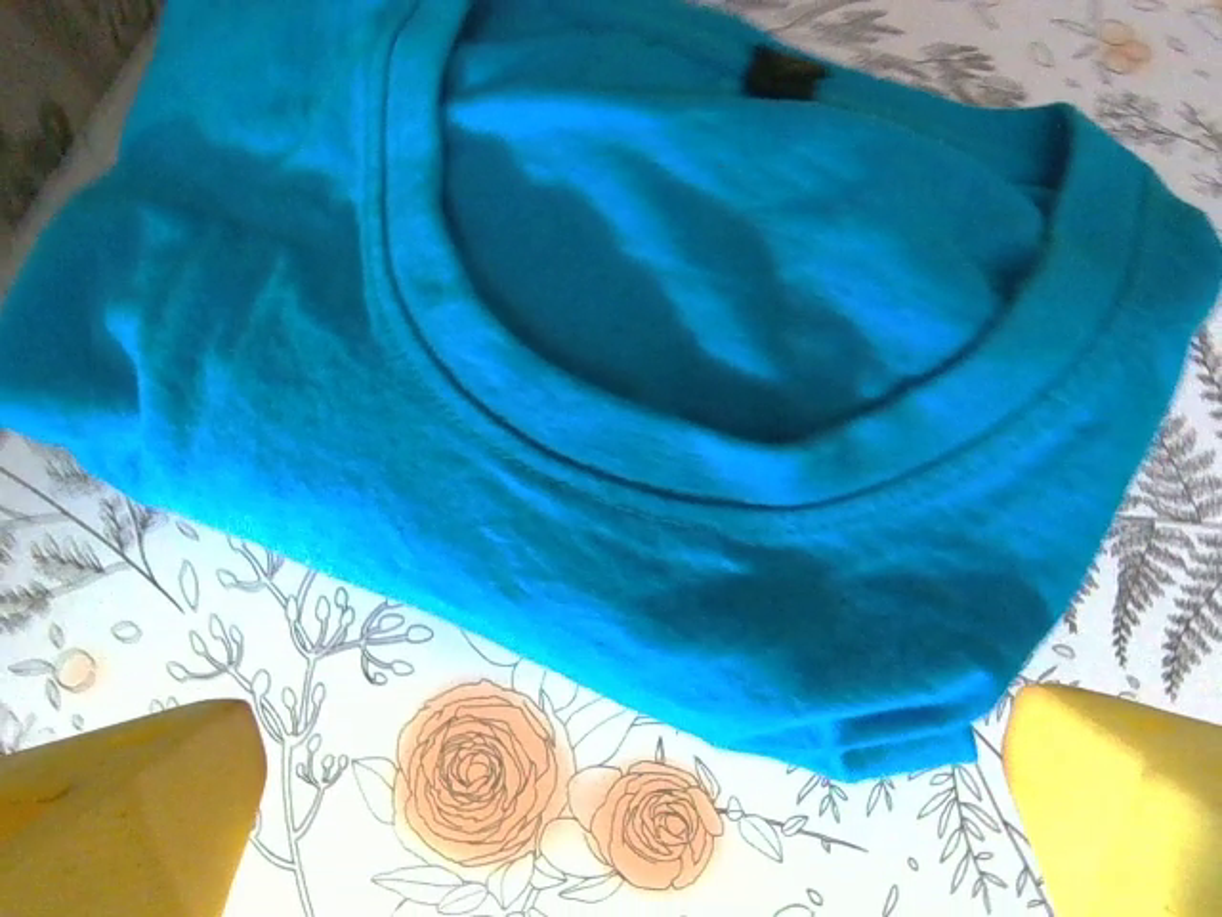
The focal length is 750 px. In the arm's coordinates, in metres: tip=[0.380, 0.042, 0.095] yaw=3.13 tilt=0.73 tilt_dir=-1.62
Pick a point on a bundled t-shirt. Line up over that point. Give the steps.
Bundled t-shirt: pixel (289, 381)
Spot straight below the gripper: (622, 709)
Gap right in the picture ≈ -0.067 m
Gap up in the picture ≈ 0.063 m
Picture right, in the arm's axes = (cos(yaw), sin(yaw)) = (cos(3.13), sin(3.13)) = (-1.000, 0.012)
Picture up, in the arm's axes = (-sin(yaw), cos(yaw)) = (-0.012, -1.000)
Move = gap right × picture right + gap up × picture up = -0.067 × (-1.000, 0.012) + 0.063 × (-0.012, -1.000) = (0.066, -0.064) m
New position = tip + move = (0.380, 0.042) + (0.066, -0.064) = (0.446, -0.022) m
Distance to move = √(0.066² + (-0.064)²) = 0.092 m
Lined up before moving (within 0.02 m)? 0.092 ≥ 0.02, so no
